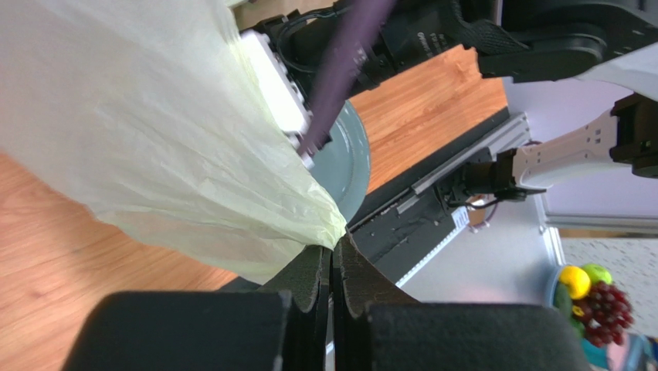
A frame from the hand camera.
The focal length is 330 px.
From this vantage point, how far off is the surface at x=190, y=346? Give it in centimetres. 3.0 cm.
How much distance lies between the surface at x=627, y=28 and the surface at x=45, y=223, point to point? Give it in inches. 17.2 in.
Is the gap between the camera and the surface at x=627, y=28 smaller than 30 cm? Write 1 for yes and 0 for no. 1
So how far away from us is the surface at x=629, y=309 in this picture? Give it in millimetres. 781 mm.
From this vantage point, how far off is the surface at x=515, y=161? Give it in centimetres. 53.9 cm.
